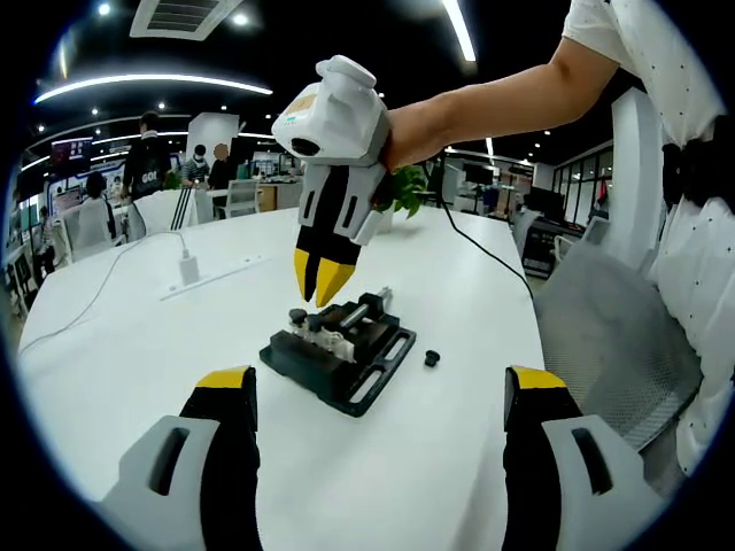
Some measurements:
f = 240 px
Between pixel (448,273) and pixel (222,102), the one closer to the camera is pixel (448,273).
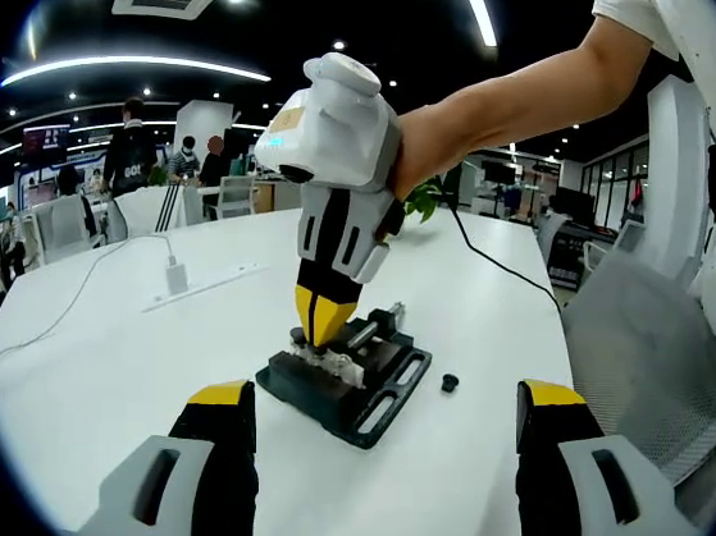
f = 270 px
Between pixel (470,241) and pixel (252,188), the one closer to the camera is pixel (470,241).
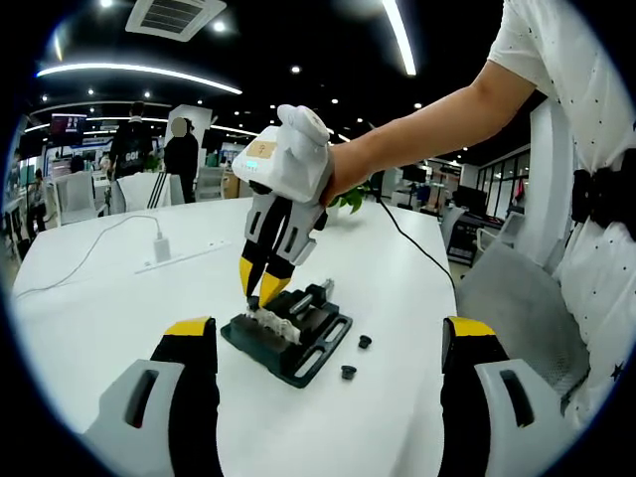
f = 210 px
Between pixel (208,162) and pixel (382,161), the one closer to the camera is pixel (382,161).
